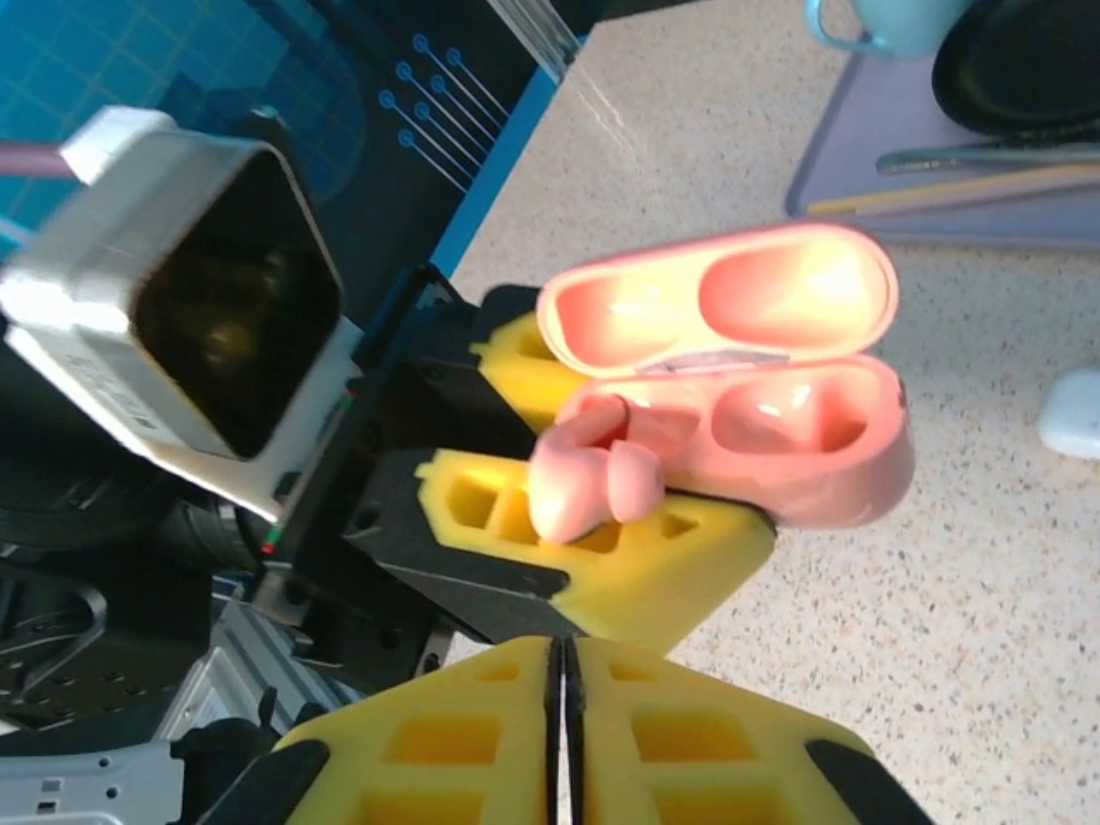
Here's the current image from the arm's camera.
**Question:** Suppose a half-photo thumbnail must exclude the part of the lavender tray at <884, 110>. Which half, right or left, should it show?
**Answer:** left

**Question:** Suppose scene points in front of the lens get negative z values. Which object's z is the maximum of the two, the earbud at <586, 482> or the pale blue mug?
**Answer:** the earbud

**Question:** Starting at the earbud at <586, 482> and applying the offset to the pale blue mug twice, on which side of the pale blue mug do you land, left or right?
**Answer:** right

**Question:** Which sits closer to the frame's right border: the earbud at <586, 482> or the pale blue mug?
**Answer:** the pale blue mug

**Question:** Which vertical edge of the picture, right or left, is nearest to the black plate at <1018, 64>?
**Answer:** right

